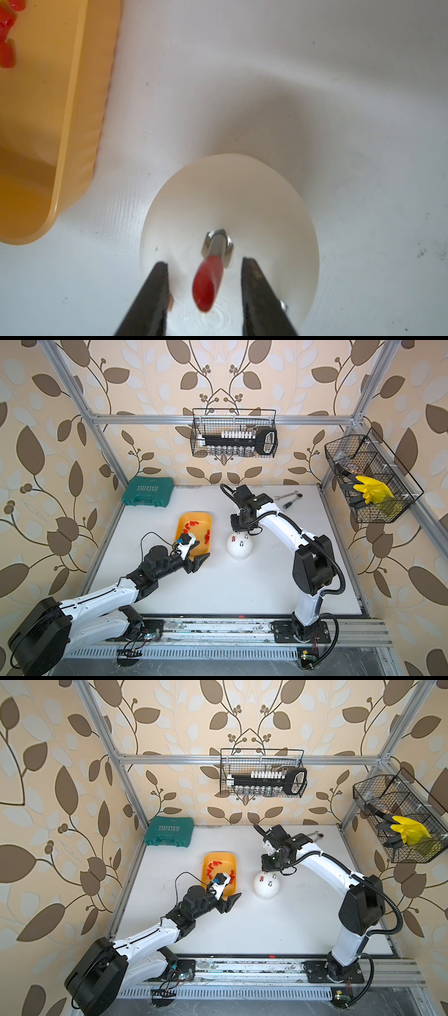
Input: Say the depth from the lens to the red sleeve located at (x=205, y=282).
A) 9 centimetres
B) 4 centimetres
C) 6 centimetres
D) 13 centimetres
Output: A) 9 centimetres
